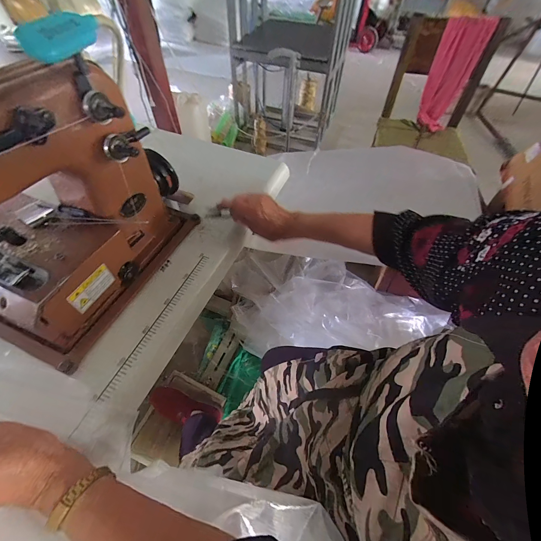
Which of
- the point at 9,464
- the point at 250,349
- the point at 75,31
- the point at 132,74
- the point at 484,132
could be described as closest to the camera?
the point at 75,31

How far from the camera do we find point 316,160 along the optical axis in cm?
102.7

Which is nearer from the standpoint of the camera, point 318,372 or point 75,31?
point 75,31

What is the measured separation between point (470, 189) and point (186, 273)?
0.97 meters

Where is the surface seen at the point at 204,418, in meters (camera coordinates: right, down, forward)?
(-0.204, 0.456, 0.832)

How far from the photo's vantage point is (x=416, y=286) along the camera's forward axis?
39.6 centimetres

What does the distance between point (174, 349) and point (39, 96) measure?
319 millimetres

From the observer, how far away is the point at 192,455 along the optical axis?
0.62 m

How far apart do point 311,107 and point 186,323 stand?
7.879 feet

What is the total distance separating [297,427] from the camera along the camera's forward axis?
513mm

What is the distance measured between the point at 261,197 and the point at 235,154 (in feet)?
0.85

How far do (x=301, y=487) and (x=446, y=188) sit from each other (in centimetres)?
95.7

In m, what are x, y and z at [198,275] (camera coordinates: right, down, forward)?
(-0.121, 0.009, 0.450)

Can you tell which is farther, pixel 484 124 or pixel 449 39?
pixel 484 124

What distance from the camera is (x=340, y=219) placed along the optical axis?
1.539ft

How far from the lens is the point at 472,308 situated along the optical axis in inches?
10.08

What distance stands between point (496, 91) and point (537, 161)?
1766 mm

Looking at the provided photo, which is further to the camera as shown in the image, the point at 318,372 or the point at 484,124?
the point at 484,124

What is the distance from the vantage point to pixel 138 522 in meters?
0.25

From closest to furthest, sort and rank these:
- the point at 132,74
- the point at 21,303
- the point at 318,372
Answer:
the point at 21,303 → the point at 318,372 → the point at 132,74

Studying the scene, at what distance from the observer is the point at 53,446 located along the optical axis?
0.880 ft

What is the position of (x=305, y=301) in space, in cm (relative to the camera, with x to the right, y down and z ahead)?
(12.8, 11.3, 97.3)

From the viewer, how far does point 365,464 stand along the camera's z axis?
0.899 ft
